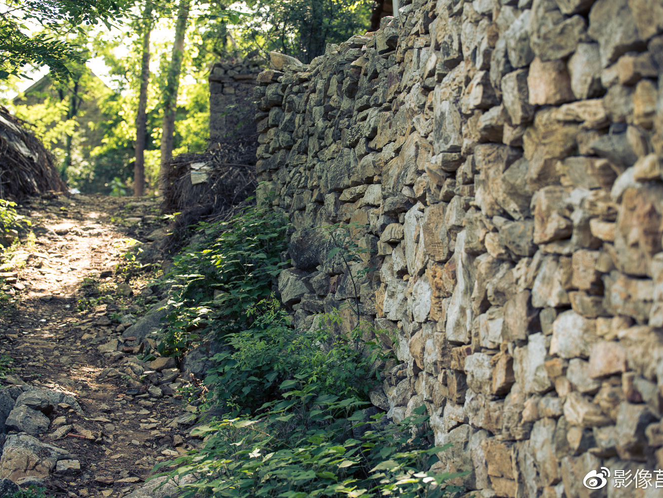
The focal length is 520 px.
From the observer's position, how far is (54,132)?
18.8 metres

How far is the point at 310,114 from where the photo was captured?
5.28 meters

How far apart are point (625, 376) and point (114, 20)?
6.63m

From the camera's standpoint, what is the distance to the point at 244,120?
8346mm

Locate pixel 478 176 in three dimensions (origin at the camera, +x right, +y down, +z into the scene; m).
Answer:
(0.63, -0.31, 2.24)

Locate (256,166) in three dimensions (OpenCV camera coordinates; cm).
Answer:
(-98, -108, 679)

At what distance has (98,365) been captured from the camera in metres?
5.34

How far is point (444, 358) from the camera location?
259 centimetres

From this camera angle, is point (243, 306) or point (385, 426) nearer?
point (385, 426)

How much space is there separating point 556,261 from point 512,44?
80 cm

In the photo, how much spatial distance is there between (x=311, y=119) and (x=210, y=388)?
9.06 feet

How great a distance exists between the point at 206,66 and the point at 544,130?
16467 millimetres

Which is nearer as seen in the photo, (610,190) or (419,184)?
(610,190)

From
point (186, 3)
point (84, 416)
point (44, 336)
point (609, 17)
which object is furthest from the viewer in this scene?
point (186, 3)

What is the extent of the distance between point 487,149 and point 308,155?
3263mm

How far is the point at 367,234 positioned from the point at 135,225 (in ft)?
23.4

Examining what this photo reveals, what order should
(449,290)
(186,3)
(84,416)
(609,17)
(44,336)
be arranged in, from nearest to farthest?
1. (609,17)
2. (449,290)
3. (84,416)
4. (44,336)
5. (186,3)

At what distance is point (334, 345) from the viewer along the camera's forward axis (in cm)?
371

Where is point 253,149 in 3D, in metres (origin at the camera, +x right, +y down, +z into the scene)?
(-1.17, -1.49, 7.77)

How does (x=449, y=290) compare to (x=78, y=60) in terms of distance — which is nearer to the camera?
(x=449, y=290)

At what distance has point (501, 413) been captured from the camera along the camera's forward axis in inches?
80.5

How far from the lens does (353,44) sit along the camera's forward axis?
14.6 feet

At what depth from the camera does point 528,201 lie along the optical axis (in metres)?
1.91
